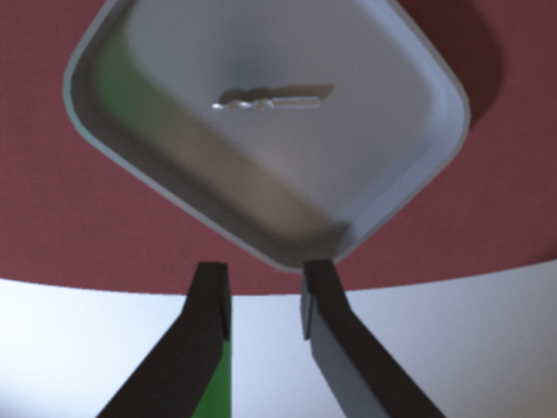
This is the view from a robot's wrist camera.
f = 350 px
does the camera sit more than 90 mm from the tray at x=253, y=38
Return JSON. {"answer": true}
does the camera sit more than 800 mm from the surface at x=68, y=350
Return JSON. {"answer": true}
does the camera sit more than 470 mm from the surface at x=386, y=19
Return JSON. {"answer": false}
does the camera sit more than 400 mm from the surface at x=499, y=234
Return JSON. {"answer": false}
does the camera sit more than 100 mm from the surface at x=156, y=33
Return JSON. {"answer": true}
does the camera sit more than 1000 mm from the surface at x=488, y=366
Return JSON. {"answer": true}
In terms of distance from the camera, by what margin does the surface at x=268, y=352 exceed the surface at x=437, y=157, in mm? No need to be exact. Return JSON. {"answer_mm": 1203}
How much is the distance from the surface at x=68, y=350 to the tray at x=253, y=38, in mm? No need to be exact. Return JSON. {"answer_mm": 1766}
